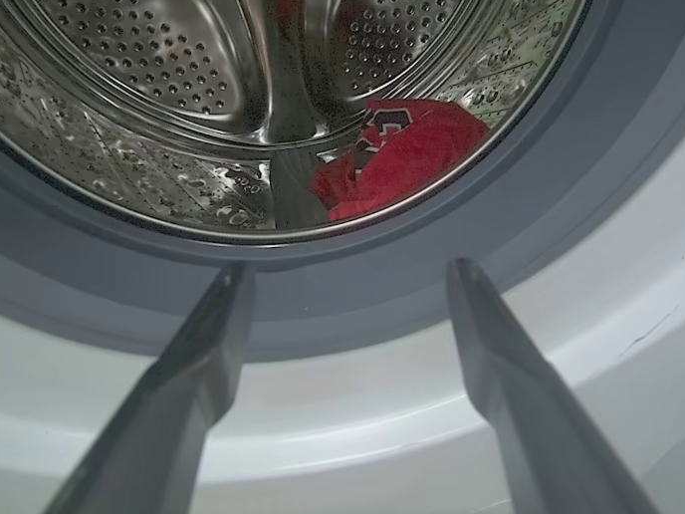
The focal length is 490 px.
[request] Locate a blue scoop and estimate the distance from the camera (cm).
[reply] This photo doesn't show any blue scoop.
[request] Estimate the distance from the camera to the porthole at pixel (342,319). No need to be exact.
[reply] About 24 centimetres from the camera.
